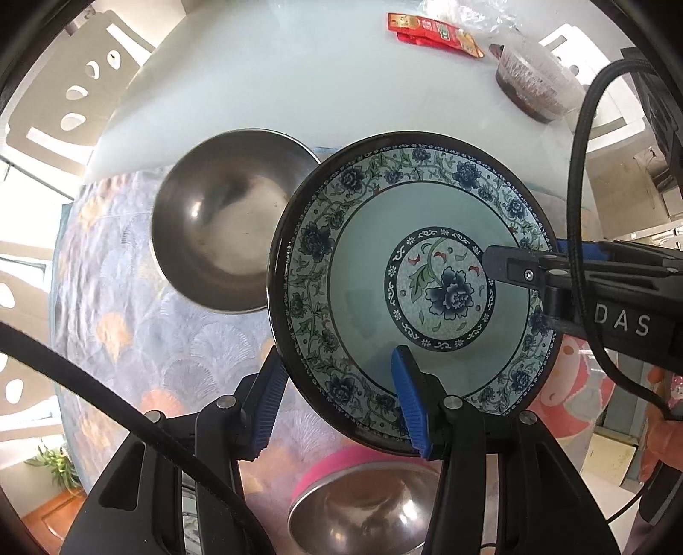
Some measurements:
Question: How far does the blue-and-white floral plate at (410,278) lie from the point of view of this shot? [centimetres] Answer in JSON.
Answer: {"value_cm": 14.7}

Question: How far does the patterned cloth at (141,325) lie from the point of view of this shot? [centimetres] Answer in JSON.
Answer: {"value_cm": 19.4}

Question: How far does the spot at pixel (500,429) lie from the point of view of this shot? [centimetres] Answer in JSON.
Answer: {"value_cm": 7.0}

